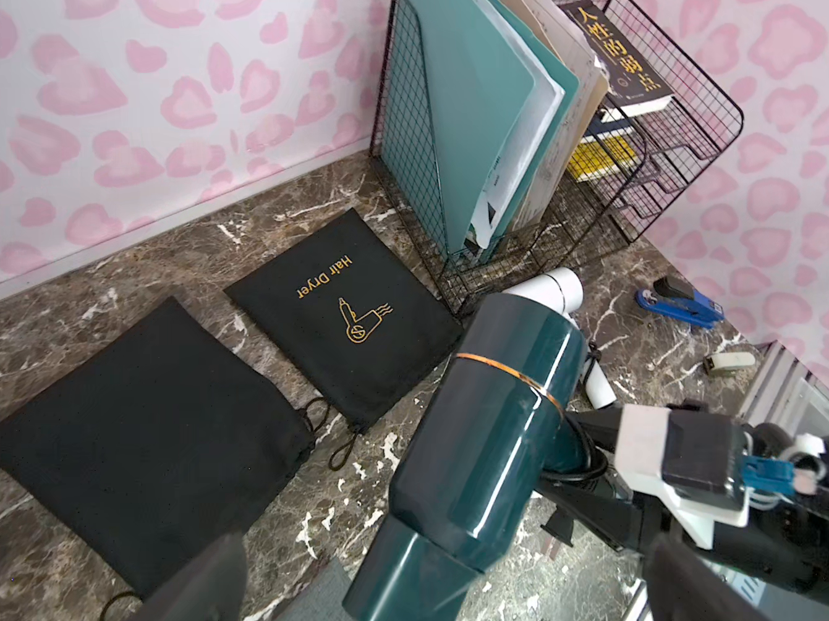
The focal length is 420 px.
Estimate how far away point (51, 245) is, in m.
0.491
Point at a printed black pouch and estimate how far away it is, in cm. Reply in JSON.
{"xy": [352, 321], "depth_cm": 55.5}
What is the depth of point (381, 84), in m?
0.583
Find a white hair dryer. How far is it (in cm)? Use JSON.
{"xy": [556, 282], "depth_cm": 60.0}
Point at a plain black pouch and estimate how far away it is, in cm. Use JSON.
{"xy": [138, 438], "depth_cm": 42.2}
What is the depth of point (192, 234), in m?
0.552
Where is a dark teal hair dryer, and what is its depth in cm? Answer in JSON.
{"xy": [492, 438], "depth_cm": 19.3}
